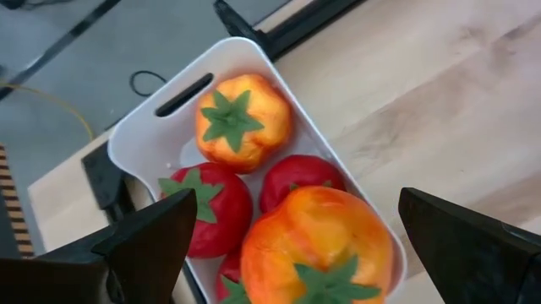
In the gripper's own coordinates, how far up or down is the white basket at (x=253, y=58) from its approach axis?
You'd move 5.3 centimeters up.

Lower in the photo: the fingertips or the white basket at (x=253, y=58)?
The fingertips are lower in the photo.

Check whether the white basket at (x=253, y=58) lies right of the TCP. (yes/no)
No.

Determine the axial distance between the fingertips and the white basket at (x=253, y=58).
11.6 centimeters along the approach axis.

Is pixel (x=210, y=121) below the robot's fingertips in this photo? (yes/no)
No.

